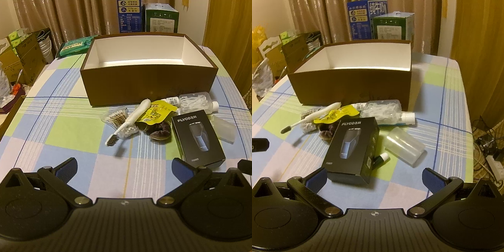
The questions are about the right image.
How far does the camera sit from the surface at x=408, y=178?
about 24.7 cm
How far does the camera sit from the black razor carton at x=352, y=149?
about 23.4 cm
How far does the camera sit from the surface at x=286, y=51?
about 96.7 cm
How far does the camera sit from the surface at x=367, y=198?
about 22.7 cm
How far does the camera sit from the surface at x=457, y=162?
about 25.8 cm
